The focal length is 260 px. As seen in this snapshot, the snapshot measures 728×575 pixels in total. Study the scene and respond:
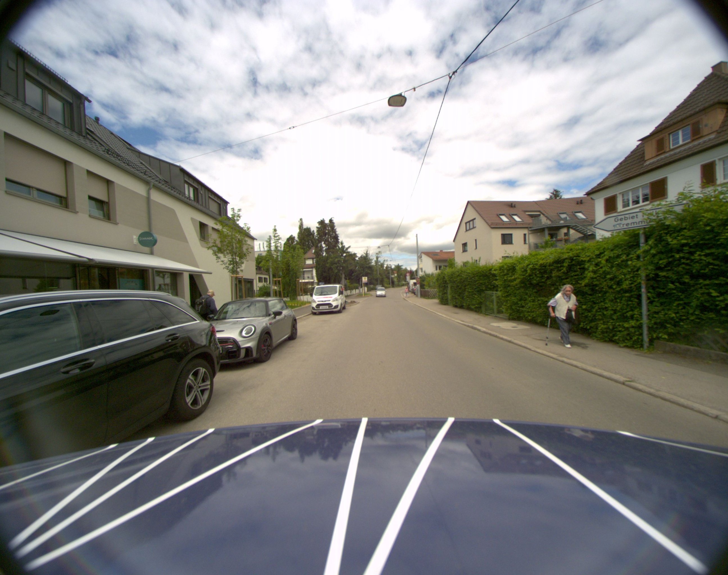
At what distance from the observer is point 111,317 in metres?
2.54

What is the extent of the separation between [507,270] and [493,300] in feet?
11.9

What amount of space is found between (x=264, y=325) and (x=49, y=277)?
13389mm

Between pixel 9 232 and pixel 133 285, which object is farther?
pixel 133 285

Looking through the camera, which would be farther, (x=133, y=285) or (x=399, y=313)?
(x=399, y=313)

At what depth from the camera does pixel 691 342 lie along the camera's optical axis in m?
5.16

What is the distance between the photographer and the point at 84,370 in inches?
78.9

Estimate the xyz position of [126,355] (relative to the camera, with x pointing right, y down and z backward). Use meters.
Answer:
(-2.38, 0.64, -2.55)

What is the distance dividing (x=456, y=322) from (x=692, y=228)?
7935mm

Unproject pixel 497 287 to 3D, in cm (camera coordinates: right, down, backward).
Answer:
(679, -17, -1319)

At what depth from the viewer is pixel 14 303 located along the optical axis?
38.6 ft

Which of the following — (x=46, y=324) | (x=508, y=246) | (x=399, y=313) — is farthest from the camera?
(x=508, y=246)

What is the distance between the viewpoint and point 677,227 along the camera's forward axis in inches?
196

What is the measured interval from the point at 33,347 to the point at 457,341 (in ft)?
26.9

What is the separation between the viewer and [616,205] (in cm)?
1755

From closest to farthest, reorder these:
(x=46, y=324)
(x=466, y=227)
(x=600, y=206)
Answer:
1. (x=46, y=324)
2. (x=600, y=206)
3. (x=466, y=227)

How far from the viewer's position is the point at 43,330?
189 cm

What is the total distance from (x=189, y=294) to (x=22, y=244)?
8.90 meters

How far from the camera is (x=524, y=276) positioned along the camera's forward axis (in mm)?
8907

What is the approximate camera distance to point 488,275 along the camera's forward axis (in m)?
13.1

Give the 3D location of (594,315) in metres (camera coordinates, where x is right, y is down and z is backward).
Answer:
(5.73, 0.63, -6.39)

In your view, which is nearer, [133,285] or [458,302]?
[133,285]

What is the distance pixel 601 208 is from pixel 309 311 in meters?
22.8
